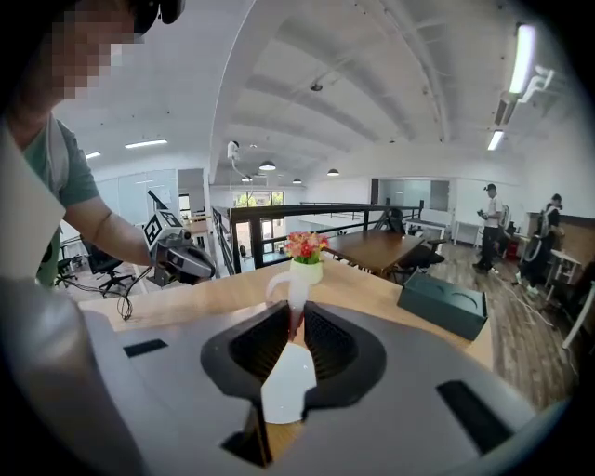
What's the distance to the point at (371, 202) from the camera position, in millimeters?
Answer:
6152
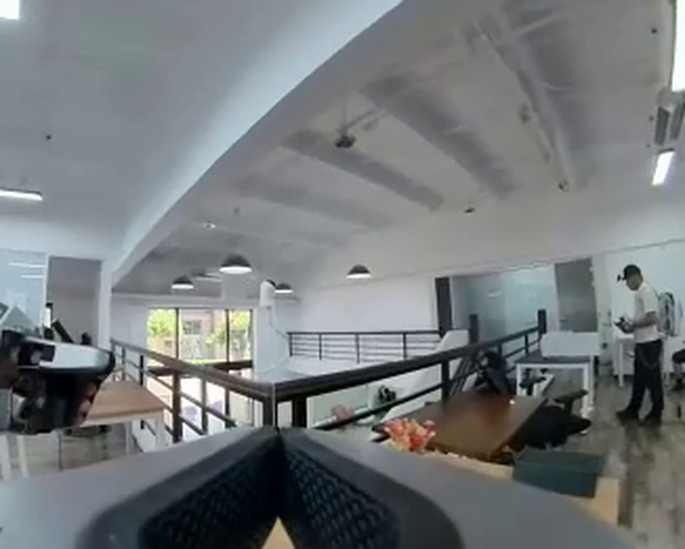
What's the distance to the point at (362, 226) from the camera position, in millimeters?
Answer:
7601
